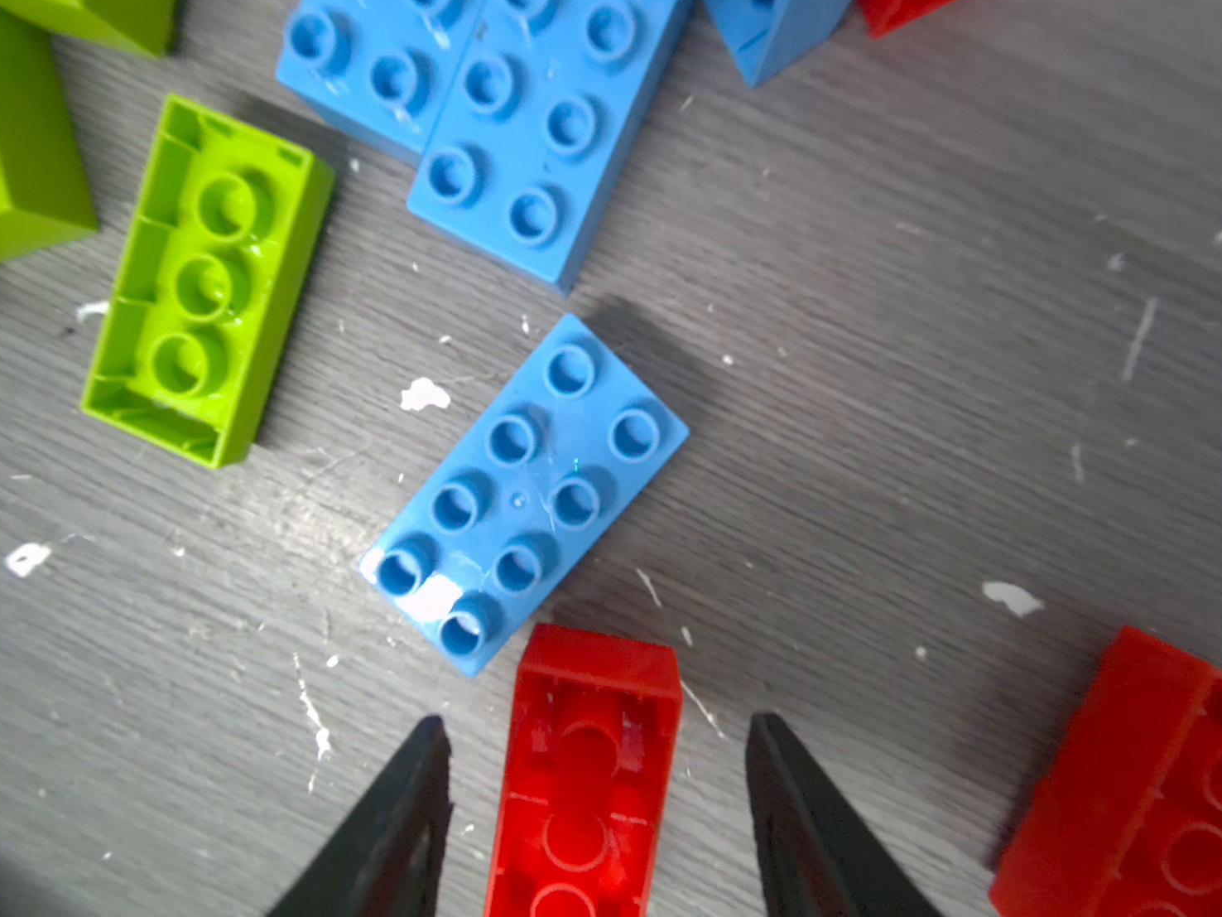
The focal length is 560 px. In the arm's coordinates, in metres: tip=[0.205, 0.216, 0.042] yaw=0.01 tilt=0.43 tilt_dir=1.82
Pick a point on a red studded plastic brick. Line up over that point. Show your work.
Red studded plastic brick: at (596, 707)
Going straight down, the gripper lands at: (605, 697)
Error right in the picture: about -0.002 m
Error up in the picture: about -0.003 m
Picture right, in the arm's axes = (cos(yaw), sin(yaw)) = (cos(0.01), sin(0.01)) = (1.000, 0.010)
Picture up, in the arm's axes = (-sin(yaw), cos(yaw)) = (-0.010, 1.000)
Move = error right * picture right + error up * picture up = -0.002 * (1.000, 0.010) + (-0.003) * (-0.010, 1.000) = (-0.002, -0.003) m
Goal = tip + move = (0.205, 0.216) + (-0.002, -0.003) = (0.203, 0.213) m
Distance to move = sqrt((-0.002)^2 + (-0.003)^2) = 0.004 m
Already lined up (within 0.02 m)? 0.004 < 0.02, so yes
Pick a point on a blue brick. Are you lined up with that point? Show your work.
Blue brick: at (574, 438)
Going straight down, the gripper lands at: (605, 697)
Error right in the picture: about -0.007 m
Error up in the picture: about 0.047 m
Picture right, in the arm's axes = (cos(yaw), sin(yaw)) = (cos(0.01), sin(0.01)) = (1.000, 0.010)
Picture up, in the arm's axes = (-sin(yaw), cos(yaw)) = (-0.010, 1.000)
Move = error right * picture right + error up * picture up = -0.007 * (1.000, 0.010) + 0.047 * (-0.010, 1.000) = (-0.007, 0.047) m
Goal = tip + move = (0.205, 0.216) + (-0.007, 0.047) = (0.198, 0.263) m
Distance to move = sqrt((-0.007)^2 + 0.047^2) = 0.048 m
Lined up (within 0.02 m)? 0.048 >= 0.02, so no
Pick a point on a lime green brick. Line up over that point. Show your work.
Lime green brick: at (237, 190)
Going straight down, the gripper lands at: (605, 697)
Error right in the picture: about -0.078 m
Error up in the picture: about 0.095 m
Picture right, in the arm's axes = (cos(yaw), sin(yaw)) = (cos(0.01), sin(0.01)) = (1.000, 0.010)
Picture up, in the arm's axes = (-sin(yaw), cos(yaw)) = (-0.010, 1.000)
Move = error right * picture right + error up * picture up = -0.078 * (1.000, 0.010) + 0.095 * (-0.010, 1.000) = (-0.079, 0.094) m
Goal = tip + move = (0.205, 0.216) + (-0.079, 0.094) = (0.126, 0.310) m
Distance to move = sqrt((-0.079)^2 + 0.094^2) = 0.123 m
Already lined up (within 0.02 m)? 0.123 >= 0.02, so no
